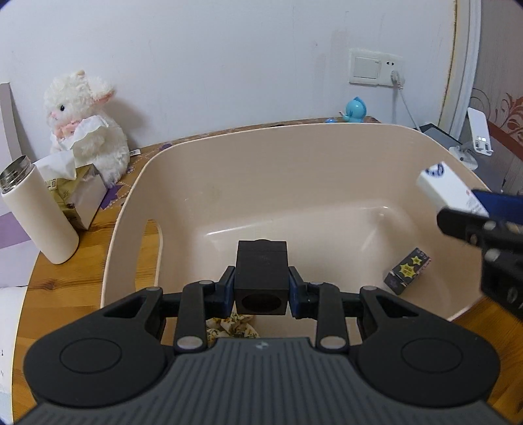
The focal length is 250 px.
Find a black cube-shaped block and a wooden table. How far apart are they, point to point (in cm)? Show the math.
Black cube-shaped block: pixel (261, 271), depth ≈ 13.5 cm
Wooden table: pixel (65, 288), depth ≈ 23.3 cm
Gap across the image ≈ 26.6 cm
Depth gap = 23.3 − 13.5 = 9.8 cm
Distance = √(gap across the image² + depth gap²) = √(26.6² + 9.8²) = 28.3 cm
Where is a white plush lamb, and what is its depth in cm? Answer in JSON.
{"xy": [85, 124], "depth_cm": 30.9}
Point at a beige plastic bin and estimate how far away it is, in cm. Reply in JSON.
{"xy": [294, 157], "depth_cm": 24.9}
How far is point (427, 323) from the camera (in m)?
0.06
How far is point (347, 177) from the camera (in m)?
0.27
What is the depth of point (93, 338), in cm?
5.2
